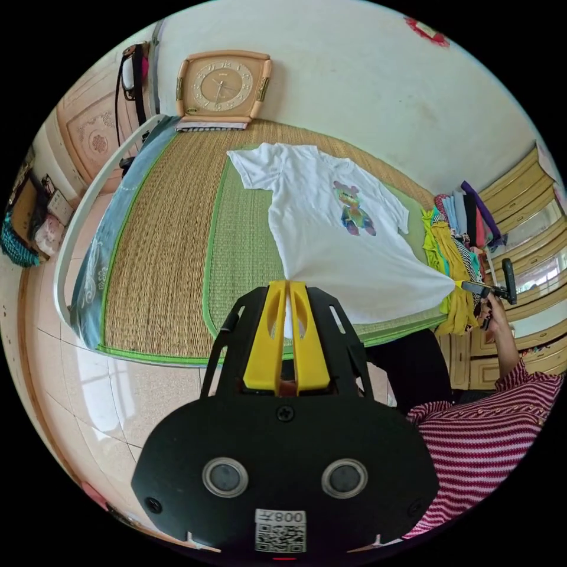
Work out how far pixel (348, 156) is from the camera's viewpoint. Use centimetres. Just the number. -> 67.4
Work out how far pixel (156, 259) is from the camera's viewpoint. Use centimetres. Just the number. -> 33.0
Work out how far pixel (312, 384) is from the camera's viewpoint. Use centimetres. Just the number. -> 6.1
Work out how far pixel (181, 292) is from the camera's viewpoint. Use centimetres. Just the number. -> 33.3
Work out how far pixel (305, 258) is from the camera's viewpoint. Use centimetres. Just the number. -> 42.5
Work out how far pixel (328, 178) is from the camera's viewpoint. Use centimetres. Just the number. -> 55.2
